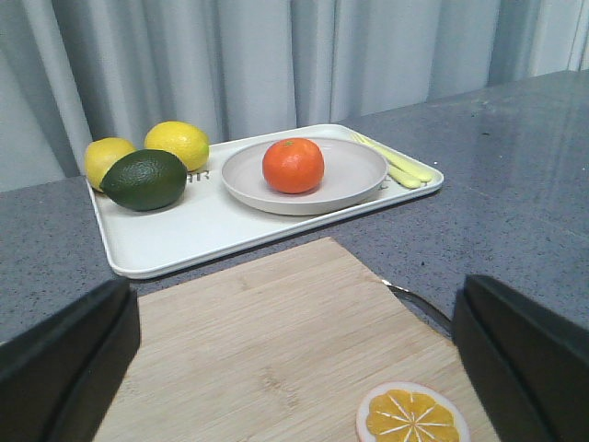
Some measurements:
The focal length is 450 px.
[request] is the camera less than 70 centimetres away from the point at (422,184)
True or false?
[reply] true
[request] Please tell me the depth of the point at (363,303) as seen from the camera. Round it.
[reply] Somewhere near 33 centimetres.
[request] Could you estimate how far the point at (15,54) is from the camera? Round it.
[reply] About 52 centimetres.
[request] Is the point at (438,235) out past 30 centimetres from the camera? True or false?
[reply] true
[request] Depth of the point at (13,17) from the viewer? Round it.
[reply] Looks like 51 centimetres.
